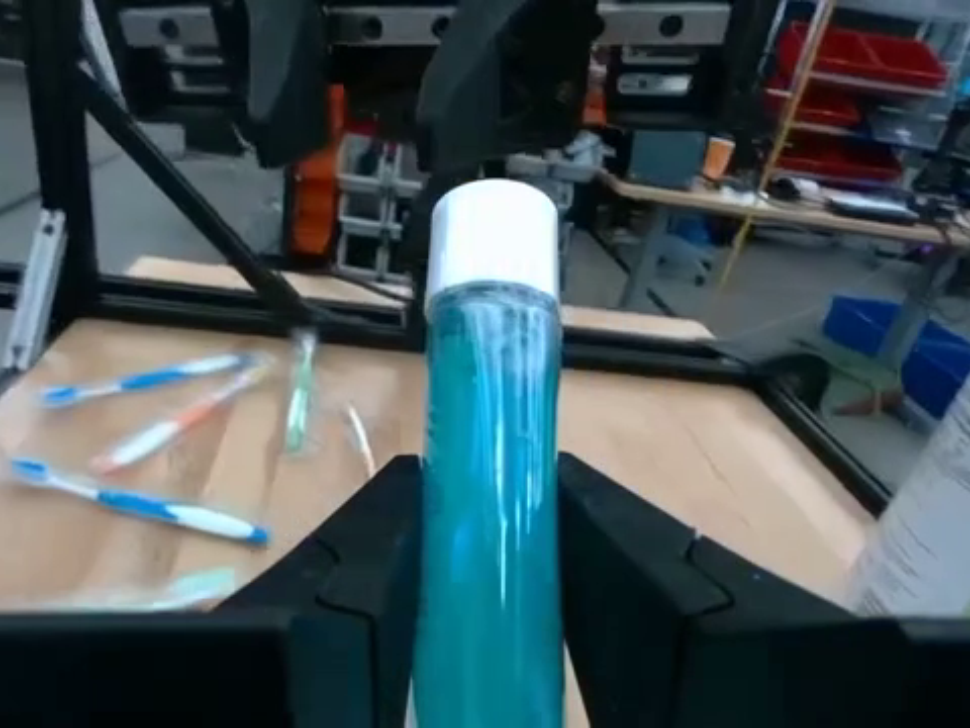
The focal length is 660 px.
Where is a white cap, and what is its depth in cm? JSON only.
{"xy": [496, 235], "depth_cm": 10.6}
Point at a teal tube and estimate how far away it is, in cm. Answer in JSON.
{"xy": [490, 656], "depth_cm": 7.9}
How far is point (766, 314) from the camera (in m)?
3.110
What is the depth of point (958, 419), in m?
0.339
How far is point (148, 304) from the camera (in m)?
0.668
